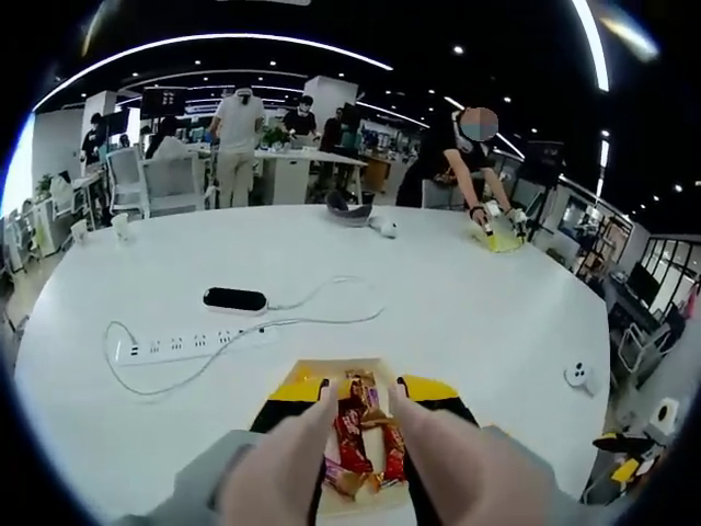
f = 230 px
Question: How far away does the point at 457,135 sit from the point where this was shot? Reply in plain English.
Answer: From where the picture was taken, the point at 457,135 is about 41.9 inches away.

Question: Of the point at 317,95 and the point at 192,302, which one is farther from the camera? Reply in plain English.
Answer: Of the point at 192,302 and the point at 317,95, the more remote from the camera is the point at 317,95.

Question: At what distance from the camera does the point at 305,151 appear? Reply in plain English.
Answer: The z-distance from the camera to the point at 305,151 is 113.7 inches.

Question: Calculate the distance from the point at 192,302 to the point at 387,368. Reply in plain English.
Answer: The vector from the point at 192,302 to the point at 387,368 has a length of 13.7 inches.

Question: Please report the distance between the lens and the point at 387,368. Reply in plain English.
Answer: The range from the camera to the point at 387,368 is 11.5 inches.

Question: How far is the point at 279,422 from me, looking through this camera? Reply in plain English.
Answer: The distance from the camera to the point at 279,422 is 2.6 inches.

